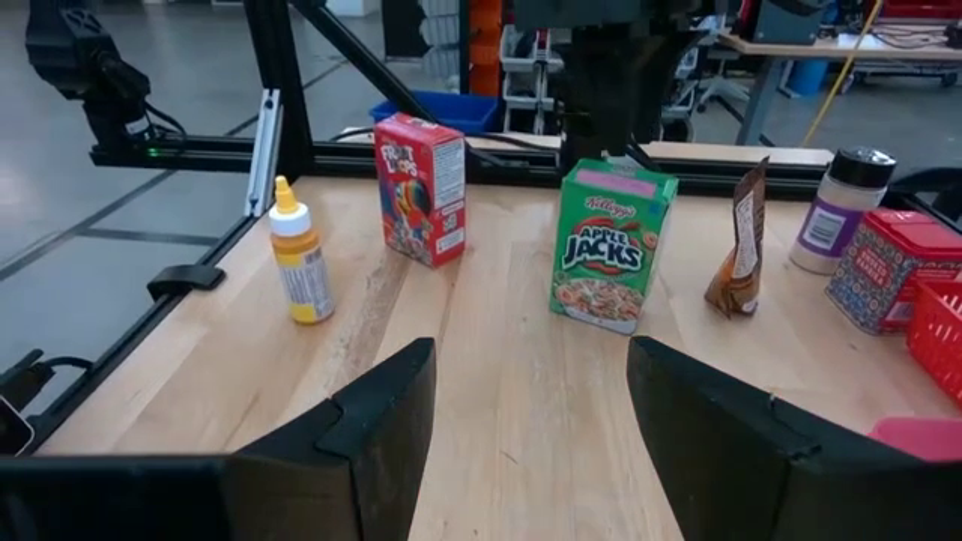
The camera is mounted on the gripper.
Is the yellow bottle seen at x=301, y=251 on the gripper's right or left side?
Left
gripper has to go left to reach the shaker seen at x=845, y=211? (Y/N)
N
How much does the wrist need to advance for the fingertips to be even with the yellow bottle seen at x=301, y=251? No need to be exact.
24 centimetres
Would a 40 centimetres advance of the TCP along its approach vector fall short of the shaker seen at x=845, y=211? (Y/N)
N
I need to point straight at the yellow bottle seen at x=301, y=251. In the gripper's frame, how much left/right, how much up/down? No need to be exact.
14 centimetres left and 5 centimetres down
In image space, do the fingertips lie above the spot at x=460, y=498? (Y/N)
Y
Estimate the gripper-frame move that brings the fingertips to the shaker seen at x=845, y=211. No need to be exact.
31 centimetres right, 4 centimetres down and 32 centimetres forward
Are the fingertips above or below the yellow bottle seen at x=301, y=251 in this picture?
Below
